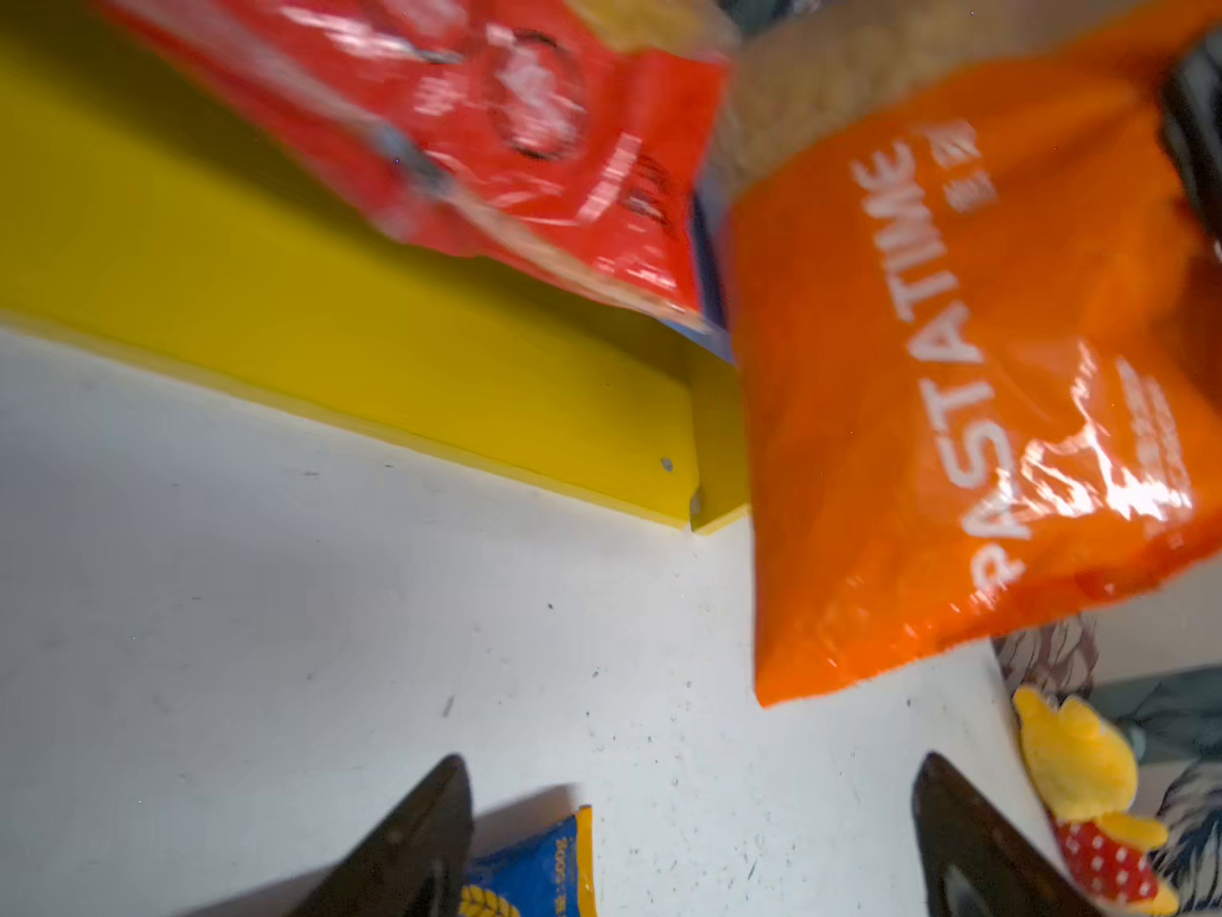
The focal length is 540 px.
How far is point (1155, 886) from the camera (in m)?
0.533
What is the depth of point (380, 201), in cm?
11.9
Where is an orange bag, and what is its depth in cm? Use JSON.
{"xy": [1025, 426], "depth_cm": 13.9}
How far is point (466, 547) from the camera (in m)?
0.252
